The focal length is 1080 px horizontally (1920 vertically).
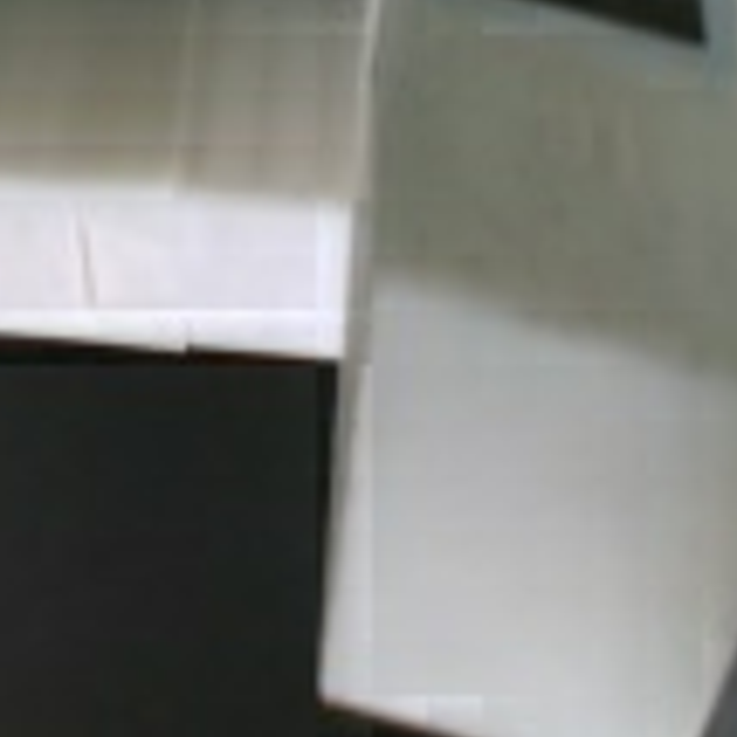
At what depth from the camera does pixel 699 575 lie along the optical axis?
0.080 metres

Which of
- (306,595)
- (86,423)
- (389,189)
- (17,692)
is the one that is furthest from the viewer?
(17,692)

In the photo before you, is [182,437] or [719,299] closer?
[719,299]

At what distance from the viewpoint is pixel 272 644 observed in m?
0.269

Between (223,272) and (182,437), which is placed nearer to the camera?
(223,272)

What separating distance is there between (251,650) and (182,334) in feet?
0.346

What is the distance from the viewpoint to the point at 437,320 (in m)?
0.070

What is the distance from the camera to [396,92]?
0.076m

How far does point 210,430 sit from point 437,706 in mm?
150

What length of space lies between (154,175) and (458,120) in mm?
95

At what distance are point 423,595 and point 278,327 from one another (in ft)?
0.304

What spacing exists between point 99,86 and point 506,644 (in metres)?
0.106

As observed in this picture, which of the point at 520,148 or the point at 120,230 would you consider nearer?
the point at 520,148

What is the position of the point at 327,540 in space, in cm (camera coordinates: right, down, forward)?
(-1.0, 2.2, 24.9)

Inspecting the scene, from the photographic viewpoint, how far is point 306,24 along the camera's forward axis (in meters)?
0.176

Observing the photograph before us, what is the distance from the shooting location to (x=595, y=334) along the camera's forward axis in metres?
0.070

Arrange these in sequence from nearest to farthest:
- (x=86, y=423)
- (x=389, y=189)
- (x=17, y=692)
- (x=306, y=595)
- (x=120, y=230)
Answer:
(x=389, y=189)
(x=120, y=230)
(x=86, y=423)
(x=306, y=595)
(x=17, y=692)

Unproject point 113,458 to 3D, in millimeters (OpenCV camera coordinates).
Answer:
(-56, 11, 239)

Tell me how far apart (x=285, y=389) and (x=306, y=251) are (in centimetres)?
6.3

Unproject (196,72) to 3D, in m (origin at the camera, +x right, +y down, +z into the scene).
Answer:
(-0.027, -0.027, 0.171)

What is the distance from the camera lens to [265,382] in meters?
0.226

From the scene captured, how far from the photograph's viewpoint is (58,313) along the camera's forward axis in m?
0.173

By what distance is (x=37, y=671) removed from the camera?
0.279m
